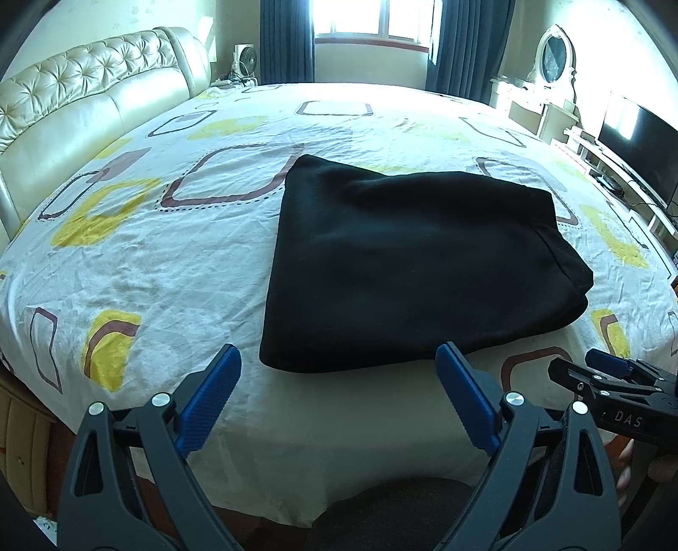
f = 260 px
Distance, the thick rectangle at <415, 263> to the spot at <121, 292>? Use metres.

I get 0.299 m.

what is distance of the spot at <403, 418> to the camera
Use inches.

Around 5.9 in.

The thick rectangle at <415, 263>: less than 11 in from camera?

yep

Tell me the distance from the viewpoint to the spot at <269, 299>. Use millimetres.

Roughly 184 mm from the viewpoint.

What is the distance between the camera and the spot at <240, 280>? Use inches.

It's about 8.9 in away.

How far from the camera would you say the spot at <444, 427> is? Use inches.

5.7 in, roughly.

